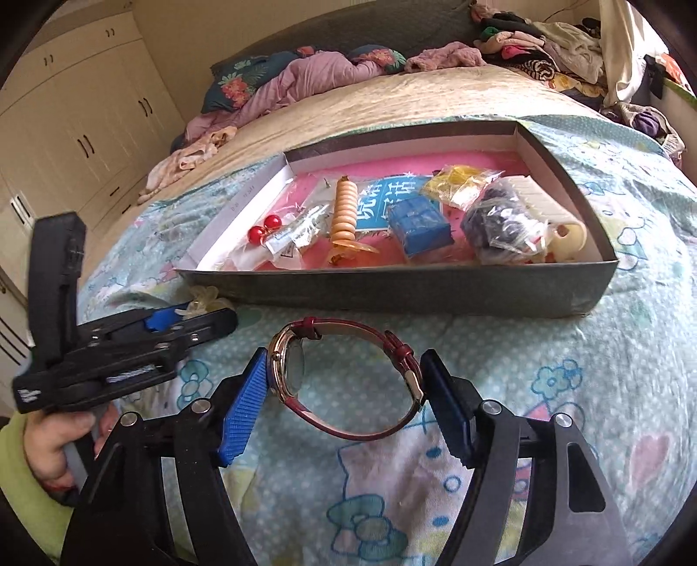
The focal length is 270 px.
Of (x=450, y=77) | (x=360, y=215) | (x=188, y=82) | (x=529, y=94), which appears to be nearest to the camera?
(x=360, y=215)

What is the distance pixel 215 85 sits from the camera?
101.1 cm

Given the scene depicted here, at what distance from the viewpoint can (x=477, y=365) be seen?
119 millimetres

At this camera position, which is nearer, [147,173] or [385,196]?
[385,196]

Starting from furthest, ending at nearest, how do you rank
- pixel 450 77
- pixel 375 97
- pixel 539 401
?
pixel 450 77 → pixel 375 97 → pixel 539 401

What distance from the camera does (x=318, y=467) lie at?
11.0 cm

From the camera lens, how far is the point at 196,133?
1.11 meters

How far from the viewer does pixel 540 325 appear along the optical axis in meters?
0.12

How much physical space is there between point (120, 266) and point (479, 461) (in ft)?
1.99

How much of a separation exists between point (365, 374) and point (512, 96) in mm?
701

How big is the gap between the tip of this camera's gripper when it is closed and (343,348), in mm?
23

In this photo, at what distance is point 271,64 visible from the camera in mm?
1077

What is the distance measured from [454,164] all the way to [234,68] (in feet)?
5.09

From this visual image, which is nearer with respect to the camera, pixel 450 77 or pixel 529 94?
pixel 529 94

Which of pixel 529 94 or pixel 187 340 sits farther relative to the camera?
pixel 529 94

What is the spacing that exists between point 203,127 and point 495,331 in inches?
62.93

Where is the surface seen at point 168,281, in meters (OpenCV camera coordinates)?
(-0.210, -0.006, 0.265)

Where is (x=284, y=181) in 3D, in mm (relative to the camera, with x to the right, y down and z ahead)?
(-82, -139, 329)

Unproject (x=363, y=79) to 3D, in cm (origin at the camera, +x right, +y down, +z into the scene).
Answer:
(9.3, -109.0, 109.9)

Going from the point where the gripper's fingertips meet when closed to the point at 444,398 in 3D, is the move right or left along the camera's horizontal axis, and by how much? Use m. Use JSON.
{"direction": "right", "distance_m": 0.034}

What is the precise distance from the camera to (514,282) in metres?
0.10

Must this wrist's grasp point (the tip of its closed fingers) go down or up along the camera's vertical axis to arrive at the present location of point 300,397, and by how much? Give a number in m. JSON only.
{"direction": "down", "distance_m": 0.026}

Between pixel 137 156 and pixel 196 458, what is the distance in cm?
276.3

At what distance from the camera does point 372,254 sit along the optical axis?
18.3 cm

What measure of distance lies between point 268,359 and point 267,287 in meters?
0.06

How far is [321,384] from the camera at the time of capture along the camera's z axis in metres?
0.14

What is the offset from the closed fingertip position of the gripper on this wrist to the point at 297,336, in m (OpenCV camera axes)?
(-0.025, -0.011, 0.002)
